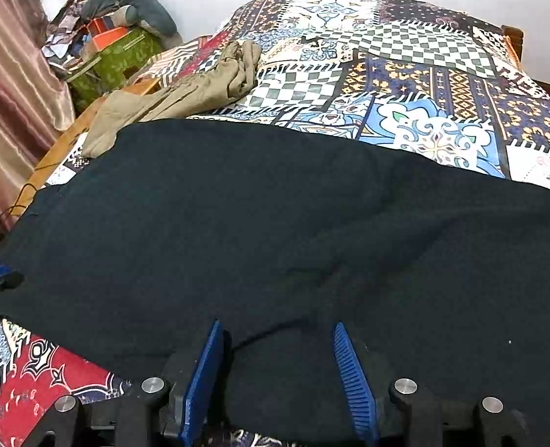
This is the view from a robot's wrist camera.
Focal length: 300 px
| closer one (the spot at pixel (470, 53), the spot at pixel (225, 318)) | spot at pixel (225, 318) |
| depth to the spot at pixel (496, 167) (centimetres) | 19.6 |
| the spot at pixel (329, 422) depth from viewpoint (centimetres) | 8.4 |
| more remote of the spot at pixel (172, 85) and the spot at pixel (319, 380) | spot at pixel (172, 85) |
